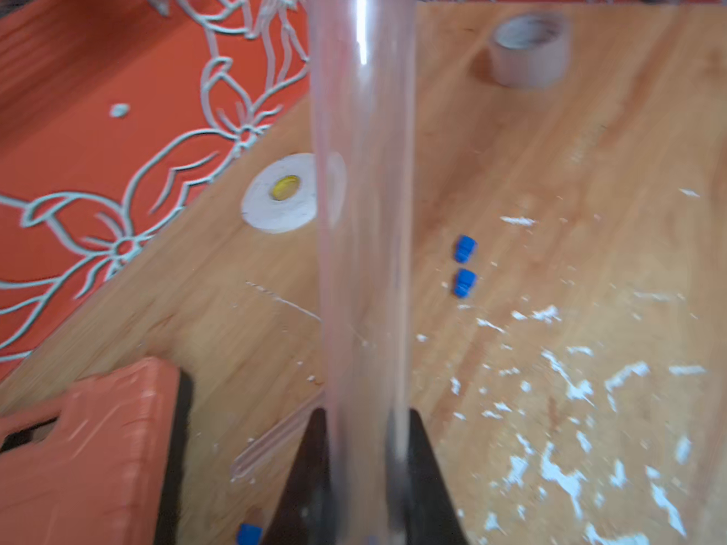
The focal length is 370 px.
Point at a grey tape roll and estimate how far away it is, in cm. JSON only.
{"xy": [532, 39], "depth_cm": 47.0}
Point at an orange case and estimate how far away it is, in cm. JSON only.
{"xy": [57, 498], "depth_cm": 26.3}
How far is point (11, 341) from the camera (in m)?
0.460
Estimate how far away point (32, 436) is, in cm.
32.3
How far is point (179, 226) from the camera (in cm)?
51.5
